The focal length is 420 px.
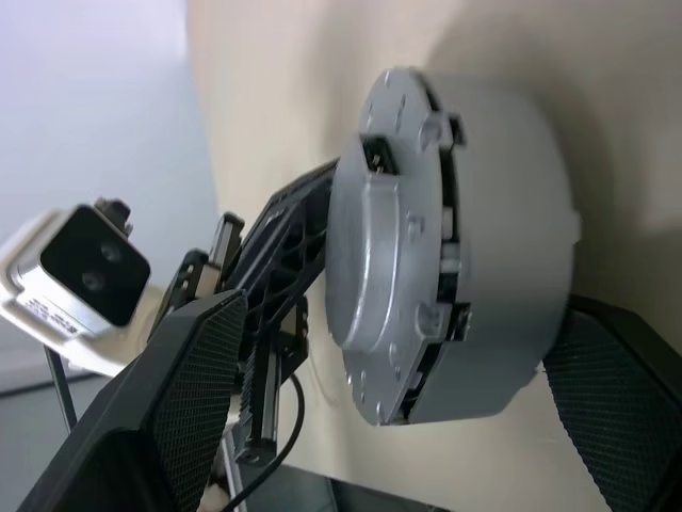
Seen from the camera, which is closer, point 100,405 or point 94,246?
point 100,405

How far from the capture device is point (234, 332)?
0.295 feet

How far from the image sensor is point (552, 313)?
7.8 centimetres

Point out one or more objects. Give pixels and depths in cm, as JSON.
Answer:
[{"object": "motor housing", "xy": [501, 244], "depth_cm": 7.2}]

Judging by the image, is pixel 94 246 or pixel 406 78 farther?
pixel 94 246

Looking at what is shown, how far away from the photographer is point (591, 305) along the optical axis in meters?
0.077

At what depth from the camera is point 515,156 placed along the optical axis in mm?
76

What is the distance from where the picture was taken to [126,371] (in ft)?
0.219

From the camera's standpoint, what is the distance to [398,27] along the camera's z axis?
0.461 ft

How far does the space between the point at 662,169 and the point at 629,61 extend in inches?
0.86

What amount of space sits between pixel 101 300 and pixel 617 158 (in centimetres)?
15.4

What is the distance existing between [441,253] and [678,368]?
3.9 centimetres

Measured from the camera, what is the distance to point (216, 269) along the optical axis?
16.3 centimetres

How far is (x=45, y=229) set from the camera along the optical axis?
5.60 inches

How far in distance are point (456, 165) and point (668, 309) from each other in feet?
0.176

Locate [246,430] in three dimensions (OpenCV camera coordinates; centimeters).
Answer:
(-3.0, 5.8, 14.0)

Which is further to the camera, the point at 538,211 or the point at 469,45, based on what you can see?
the point at 469,45

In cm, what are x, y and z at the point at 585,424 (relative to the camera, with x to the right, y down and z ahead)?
(4.6, 3.0, 7.6)
